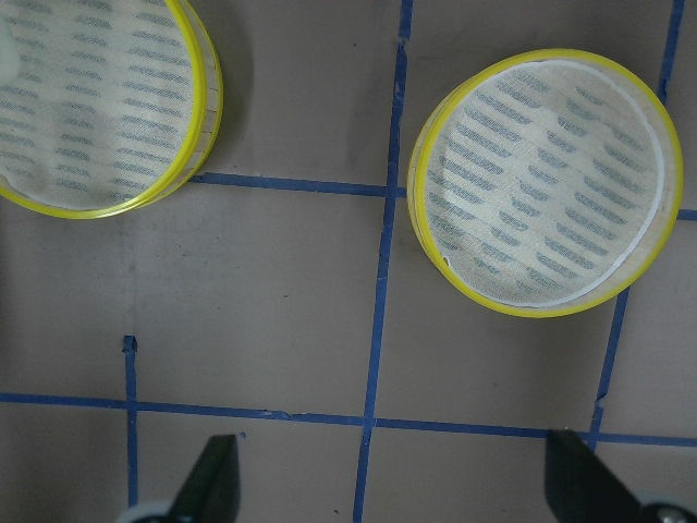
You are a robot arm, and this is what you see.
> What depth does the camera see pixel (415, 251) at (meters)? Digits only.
0.490
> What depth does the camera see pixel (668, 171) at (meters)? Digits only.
0.424
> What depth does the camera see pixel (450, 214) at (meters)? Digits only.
0.456
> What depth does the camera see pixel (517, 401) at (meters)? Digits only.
0.525
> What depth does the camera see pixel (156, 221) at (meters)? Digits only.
0.483
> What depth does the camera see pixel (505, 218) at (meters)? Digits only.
0.457
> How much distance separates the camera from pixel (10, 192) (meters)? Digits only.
0.423
